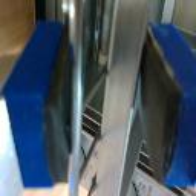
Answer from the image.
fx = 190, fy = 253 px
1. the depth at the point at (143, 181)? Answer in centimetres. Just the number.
20.8
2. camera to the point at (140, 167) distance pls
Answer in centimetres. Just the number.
20.6
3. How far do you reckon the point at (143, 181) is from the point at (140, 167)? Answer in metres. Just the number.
0.012
